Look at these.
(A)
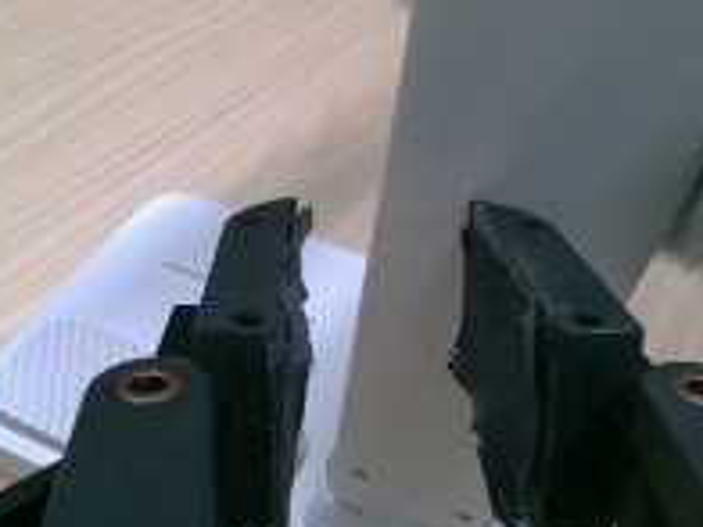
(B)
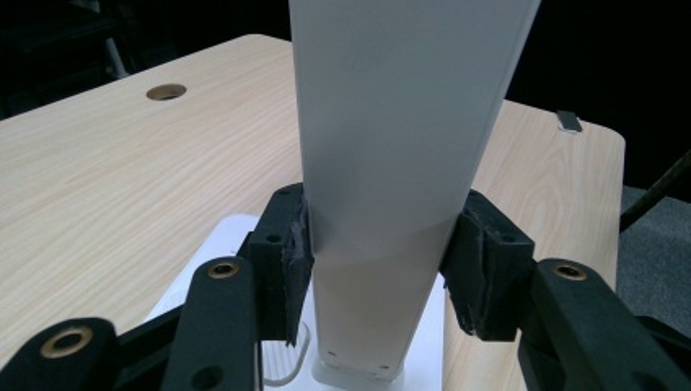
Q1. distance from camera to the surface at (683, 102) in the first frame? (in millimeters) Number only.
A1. 88

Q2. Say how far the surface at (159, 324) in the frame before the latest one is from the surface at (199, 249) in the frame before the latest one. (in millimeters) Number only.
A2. 37

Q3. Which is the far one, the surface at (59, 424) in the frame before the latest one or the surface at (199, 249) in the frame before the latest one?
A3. surface at (199, 249) in the frame before the latest one

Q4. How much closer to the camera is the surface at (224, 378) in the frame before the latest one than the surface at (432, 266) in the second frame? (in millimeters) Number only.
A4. 22

